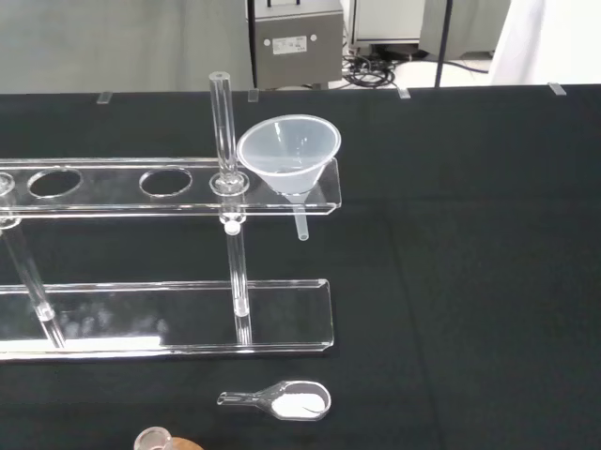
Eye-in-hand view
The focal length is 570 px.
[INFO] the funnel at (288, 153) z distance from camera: 524 millimeters
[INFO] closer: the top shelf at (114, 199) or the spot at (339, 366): the top shelf at (114, 199)
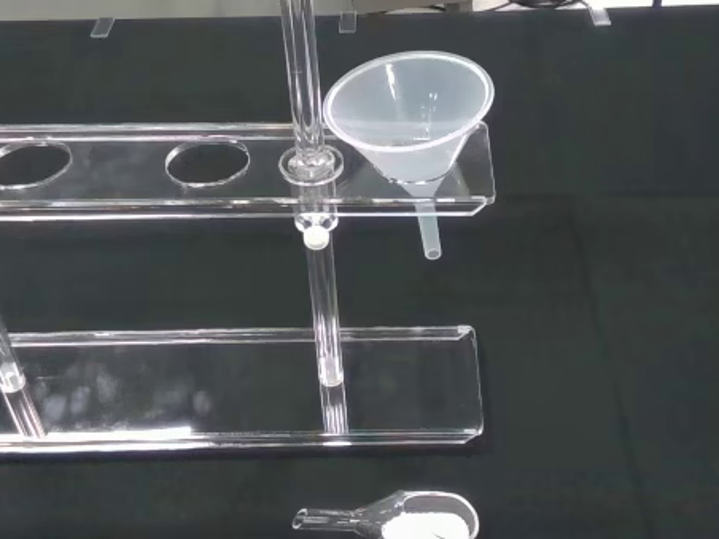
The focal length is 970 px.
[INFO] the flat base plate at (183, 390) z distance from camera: 655 millimeters
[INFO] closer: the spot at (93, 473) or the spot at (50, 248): the spot at (93, 473)
